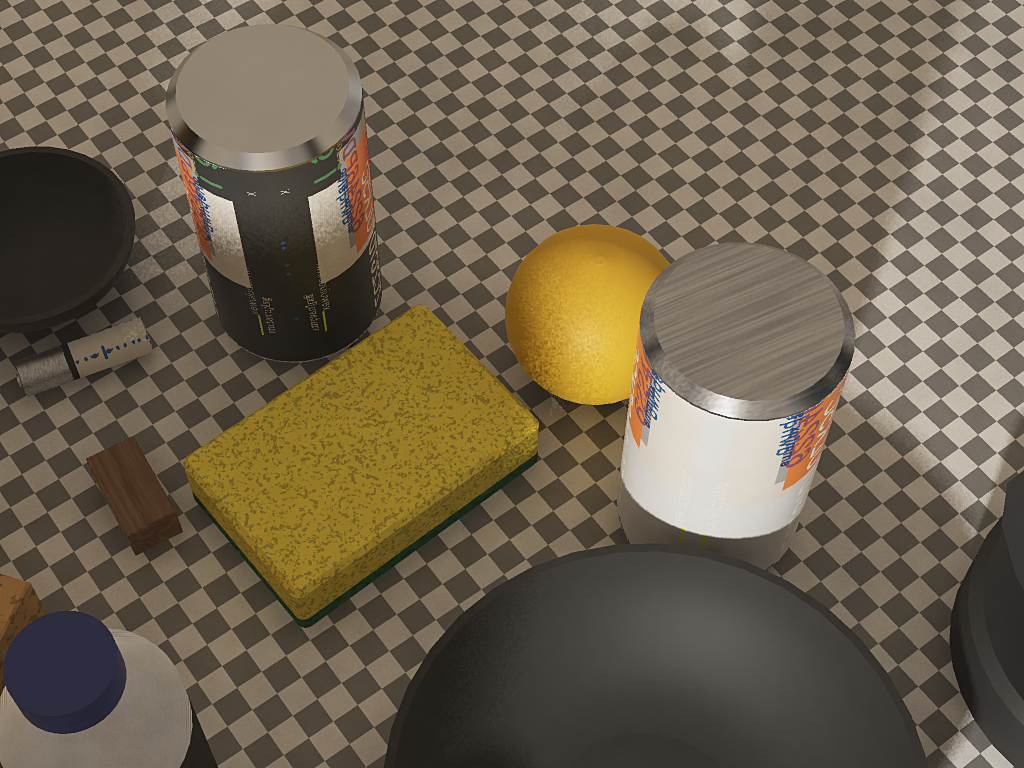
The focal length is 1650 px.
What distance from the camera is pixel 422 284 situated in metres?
0.66

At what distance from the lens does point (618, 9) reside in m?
0.74

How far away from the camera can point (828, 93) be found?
71.5cm

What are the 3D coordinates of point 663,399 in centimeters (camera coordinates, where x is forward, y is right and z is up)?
(50.2, 4.6, -0.5)

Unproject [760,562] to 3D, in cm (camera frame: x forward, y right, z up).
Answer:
(57.5, 8.7, -6.2)

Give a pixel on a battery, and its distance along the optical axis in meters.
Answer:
[83, 357], 0.623 meters

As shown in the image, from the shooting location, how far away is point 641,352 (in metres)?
0.51

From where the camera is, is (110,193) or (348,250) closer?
(348,250)

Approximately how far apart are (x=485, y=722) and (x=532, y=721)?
1.8 cm

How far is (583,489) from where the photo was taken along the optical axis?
609 millimetres

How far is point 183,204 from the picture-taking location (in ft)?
2.23

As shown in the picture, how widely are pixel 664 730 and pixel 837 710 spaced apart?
58 mm

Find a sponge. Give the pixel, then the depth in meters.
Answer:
(362, 463), 0.583 meters

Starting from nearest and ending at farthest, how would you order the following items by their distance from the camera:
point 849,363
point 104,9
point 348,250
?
point 849,363, point 348,250, point 104,9

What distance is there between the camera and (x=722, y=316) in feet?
1.65

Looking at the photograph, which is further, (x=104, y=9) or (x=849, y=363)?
(x=104, y=9)

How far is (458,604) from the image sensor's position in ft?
1.91

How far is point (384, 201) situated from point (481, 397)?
0.12 m

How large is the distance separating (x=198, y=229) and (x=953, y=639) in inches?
11.86
